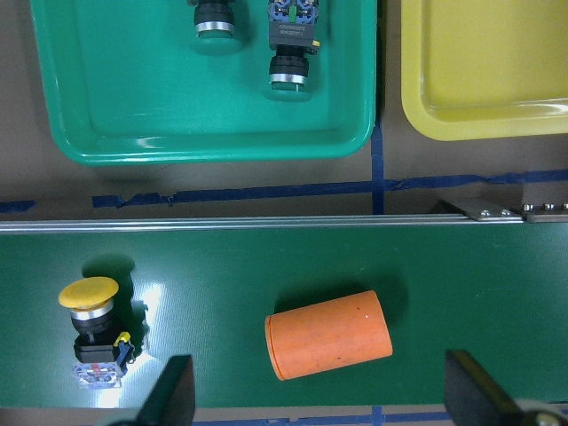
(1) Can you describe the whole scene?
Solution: A dark green surface in the lower part of the photo holds an orange object and a small black and clear part with a yellow top. Above it, a green tray with two black and clear parts sits beside a yellow tray that looks empty, on a greyish surface marked with blue tape. Two dark gripper fingers come in from the bottom edge.
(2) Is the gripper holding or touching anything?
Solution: No, the gripper's dark fingers are open and not holding anything.
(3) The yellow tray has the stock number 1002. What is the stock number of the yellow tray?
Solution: It is 1002.
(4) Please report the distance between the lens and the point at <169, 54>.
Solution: Around 0.327 metres.
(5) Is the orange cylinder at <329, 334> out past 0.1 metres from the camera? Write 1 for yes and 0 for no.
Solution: 1
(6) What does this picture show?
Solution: It shows a green work surface with an orange block-like object and a small yellow-topped part on it, next to a green tray holding similar parts and a yellow tray.
